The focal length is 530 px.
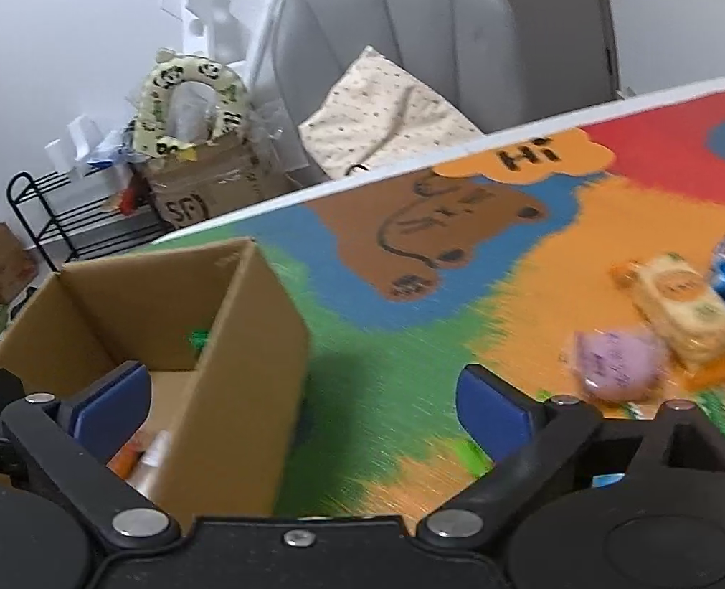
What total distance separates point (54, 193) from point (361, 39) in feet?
5.735

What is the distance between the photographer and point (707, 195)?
0.353 m

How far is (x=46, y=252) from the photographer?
2.191 m

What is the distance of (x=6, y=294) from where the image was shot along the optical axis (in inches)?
83.10

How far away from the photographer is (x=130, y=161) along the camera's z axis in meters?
1.658

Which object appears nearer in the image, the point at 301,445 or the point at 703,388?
the point at 703,388

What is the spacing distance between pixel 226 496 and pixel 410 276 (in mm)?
223

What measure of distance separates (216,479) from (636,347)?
0.211 metres

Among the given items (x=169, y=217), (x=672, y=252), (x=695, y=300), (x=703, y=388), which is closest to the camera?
(x=703, y=388)

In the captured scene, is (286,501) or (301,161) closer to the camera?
(286,501)

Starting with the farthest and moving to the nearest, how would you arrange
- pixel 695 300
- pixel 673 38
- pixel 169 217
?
pixel 169 217 → pixel 673 38 → pixel 695 300

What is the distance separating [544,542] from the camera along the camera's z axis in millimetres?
56

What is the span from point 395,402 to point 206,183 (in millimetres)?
1582

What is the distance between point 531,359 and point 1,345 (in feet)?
1.026

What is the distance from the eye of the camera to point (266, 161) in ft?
5.812

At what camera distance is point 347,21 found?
957 mm

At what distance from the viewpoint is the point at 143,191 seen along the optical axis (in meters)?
1.891

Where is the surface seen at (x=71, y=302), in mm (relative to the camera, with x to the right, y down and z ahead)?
(-197, 9, 328)

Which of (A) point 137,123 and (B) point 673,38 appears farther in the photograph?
(A) point 137,123

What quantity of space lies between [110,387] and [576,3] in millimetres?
2087

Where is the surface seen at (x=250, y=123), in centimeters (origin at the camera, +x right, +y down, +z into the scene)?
(-35.8, -55.4, 165.2)

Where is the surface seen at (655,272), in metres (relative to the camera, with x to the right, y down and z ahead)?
(0.175, -0.009, 0.285)

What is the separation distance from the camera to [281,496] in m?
0.274
